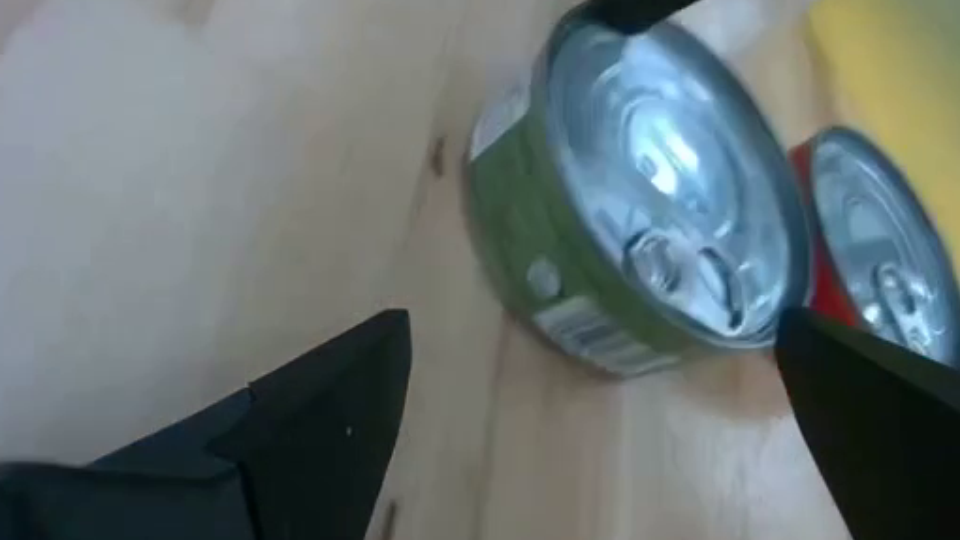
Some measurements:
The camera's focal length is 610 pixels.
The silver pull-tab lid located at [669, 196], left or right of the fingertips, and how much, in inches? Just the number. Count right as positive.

0.6

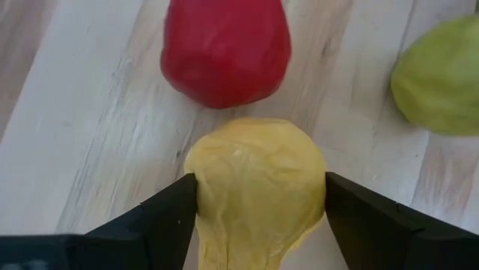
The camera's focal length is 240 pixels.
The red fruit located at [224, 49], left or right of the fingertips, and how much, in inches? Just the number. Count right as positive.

-0.7

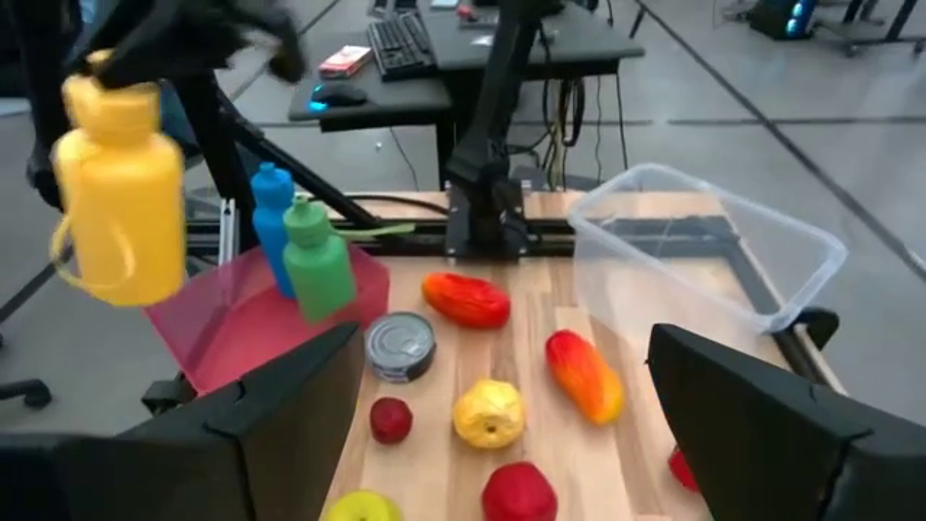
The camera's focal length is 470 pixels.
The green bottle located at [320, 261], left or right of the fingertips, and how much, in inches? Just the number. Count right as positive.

-6.7

